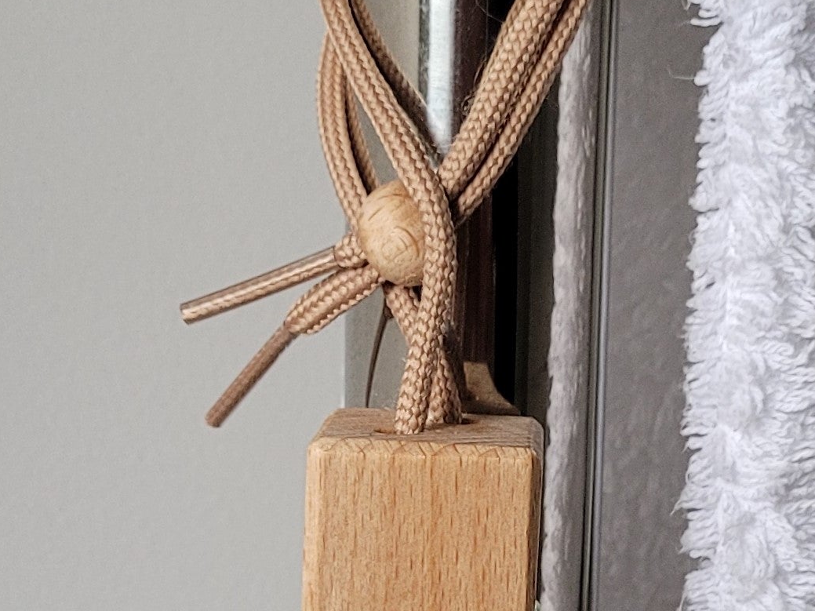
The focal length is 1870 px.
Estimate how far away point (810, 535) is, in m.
0.222
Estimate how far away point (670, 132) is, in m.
0.266
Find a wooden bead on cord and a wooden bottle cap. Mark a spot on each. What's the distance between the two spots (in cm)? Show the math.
Wooden bead on cord: at (391, 234), depth ~ 21.1 cm
Wooden bottle cap: at (422, 525), depth ~ 20.1 cm
Offset in the image plane ~ 3.3 cm
Depth offset = 21.1 - 20.1 = 1.0 cm
Total distance = sqrt(offset in the image plane**2 + depth offset**2) = sqrt(3.3**2 + 1.0**2) = 3.4 cm
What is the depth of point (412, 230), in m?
0.209
